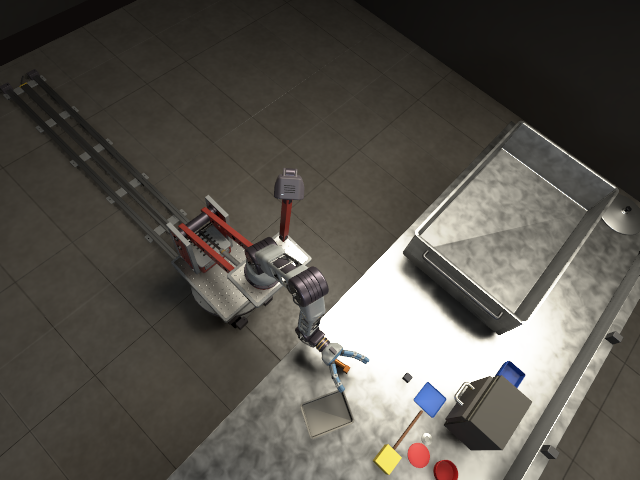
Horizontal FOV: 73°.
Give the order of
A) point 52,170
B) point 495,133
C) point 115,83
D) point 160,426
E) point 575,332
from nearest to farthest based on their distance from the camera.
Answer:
point 575,332 → point 160,426 → point 52,170 → point 115,83 → point 495,133

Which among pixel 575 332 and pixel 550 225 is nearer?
pixel 575 332

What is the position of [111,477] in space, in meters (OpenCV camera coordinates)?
(-1.106, 1.259, 2.298)

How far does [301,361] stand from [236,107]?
93.52 inches

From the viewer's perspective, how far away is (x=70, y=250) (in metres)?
2.809

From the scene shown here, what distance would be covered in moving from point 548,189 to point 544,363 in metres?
0.965

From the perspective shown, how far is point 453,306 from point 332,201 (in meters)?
1.442

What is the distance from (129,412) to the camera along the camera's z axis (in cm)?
244.2

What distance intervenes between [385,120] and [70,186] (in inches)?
96.17

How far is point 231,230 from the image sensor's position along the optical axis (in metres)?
2.214

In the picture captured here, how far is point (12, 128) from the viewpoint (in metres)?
3.154

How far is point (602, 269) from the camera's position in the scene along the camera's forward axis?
2195mm

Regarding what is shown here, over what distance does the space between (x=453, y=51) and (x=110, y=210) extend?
3.140 metres

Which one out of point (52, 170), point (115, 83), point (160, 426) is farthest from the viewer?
point (115, 83)

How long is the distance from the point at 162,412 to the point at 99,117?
2.222m

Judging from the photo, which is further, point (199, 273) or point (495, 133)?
point (495, 133)

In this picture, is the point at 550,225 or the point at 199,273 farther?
the point at 199,273

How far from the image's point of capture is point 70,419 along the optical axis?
2392 millimetres

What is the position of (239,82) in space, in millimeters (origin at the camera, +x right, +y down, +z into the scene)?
(-671, -1312, 3610)

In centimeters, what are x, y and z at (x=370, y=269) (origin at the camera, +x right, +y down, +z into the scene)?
(23.8, 13.9, 203.9)

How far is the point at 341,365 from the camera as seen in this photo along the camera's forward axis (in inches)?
70.98

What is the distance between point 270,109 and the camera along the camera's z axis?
3.524 meters

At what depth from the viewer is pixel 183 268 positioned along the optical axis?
8.384ft
